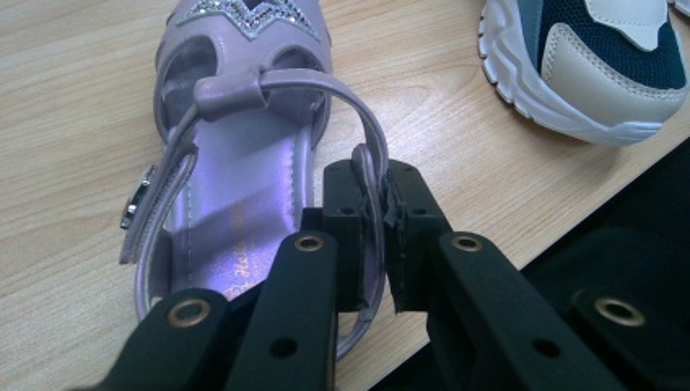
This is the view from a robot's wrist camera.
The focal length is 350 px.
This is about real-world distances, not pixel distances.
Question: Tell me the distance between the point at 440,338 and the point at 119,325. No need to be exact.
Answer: ~0.11 m

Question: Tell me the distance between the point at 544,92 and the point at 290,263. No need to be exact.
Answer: ~0.16 m

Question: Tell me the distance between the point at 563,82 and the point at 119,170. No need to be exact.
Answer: ~0.20 m

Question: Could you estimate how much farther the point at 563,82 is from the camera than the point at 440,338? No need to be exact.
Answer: ~0.09 m

